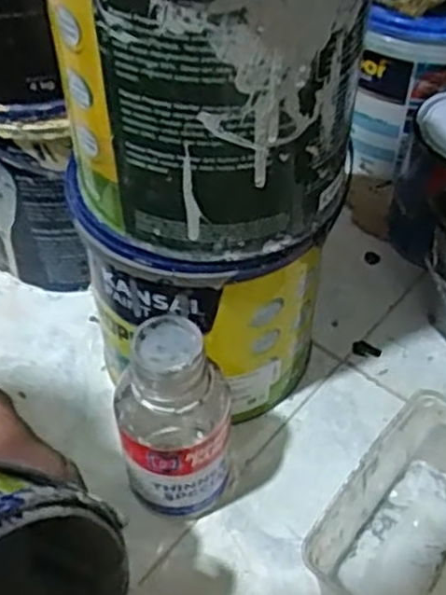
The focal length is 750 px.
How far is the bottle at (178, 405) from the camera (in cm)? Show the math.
Opposite edges: (172, 315), (172, 516)
True size ~ 13.5 cm
Size in the image = 516 - 315 = 201 px
Distance from the camera = focal length * true size / size in the image = 750 * 13.5 / 201 = 50.4 cm
